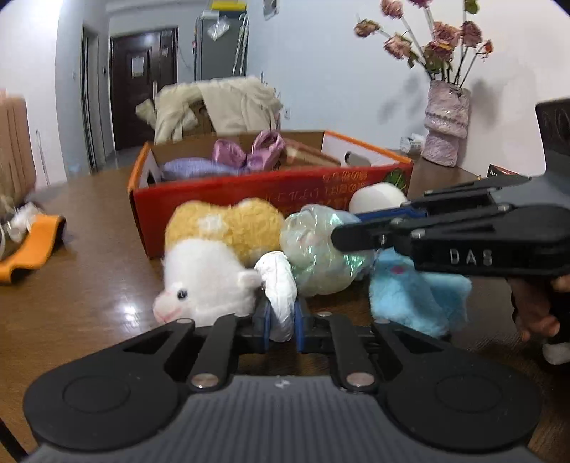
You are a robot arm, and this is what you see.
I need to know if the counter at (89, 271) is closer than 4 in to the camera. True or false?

False.

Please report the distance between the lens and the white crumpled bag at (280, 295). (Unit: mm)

139

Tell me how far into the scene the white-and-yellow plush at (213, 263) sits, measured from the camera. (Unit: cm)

15.8

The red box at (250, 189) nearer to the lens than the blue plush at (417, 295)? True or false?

False.

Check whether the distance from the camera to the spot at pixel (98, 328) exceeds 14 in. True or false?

False.

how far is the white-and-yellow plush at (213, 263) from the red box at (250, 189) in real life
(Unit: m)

0.097

